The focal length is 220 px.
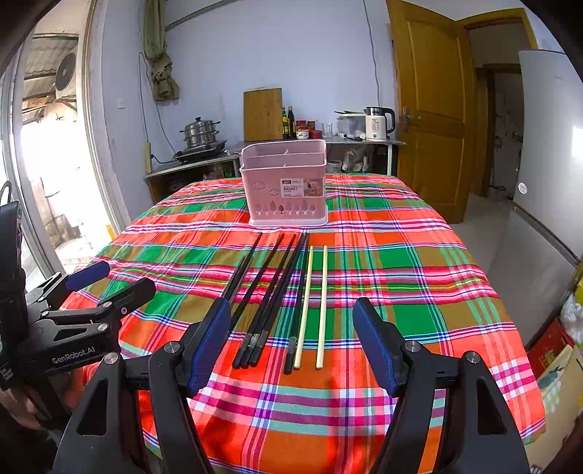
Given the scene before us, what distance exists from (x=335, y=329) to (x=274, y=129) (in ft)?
5.599

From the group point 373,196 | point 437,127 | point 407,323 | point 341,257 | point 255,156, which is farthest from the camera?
point 437,127

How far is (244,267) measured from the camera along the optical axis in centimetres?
31.2

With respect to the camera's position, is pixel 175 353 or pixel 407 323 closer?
pixel 175 353

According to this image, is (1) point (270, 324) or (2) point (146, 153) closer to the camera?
(1) point (270, 324)

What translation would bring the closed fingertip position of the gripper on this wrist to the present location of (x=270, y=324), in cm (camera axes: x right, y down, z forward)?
(-2.1, 4.7, 9.5)

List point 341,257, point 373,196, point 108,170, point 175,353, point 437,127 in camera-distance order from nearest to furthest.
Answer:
point 175,353 < point 341,257 < point 373,196 < point 108,170 < point 437,127

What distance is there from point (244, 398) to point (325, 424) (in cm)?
6.9

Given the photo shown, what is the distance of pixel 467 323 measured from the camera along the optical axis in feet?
0.577

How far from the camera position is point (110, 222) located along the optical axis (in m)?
1.177

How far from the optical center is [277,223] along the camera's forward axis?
409mm

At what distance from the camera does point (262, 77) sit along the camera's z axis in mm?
1426

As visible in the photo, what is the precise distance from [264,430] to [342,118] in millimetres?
1778

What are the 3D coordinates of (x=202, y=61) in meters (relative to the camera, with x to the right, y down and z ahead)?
(-0.734, -1.541, 1.299)

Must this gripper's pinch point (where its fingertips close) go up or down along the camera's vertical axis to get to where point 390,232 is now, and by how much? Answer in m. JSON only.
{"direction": "up", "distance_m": 0.057}

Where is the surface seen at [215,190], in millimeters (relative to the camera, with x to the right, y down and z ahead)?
(-228, -168, 650)

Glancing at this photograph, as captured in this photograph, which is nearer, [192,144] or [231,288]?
[231,288]

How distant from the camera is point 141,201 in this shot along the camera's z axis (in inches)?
52.30

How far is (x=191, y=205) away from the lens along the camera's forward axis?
54.0 centimetres

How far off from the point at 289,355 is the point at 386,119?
152.5 centimetres

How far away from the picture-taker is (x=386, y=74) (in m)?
1.357

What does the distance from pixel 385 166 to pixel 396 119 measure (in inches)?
14.98

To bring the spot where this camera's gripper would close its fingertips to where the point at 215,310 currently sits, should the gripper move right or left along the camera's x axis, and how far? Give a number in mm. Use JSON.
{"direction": "left", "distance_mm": 36}

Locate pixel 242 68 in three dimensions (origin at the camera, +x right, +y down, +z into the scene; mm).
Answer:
(-384, -1428, 1377)

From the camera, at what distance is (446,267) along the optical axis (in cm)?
25.7

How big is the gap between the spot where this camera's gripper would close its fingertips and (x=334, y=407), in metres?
0.098

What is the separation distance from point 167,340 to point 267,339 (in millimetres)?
115
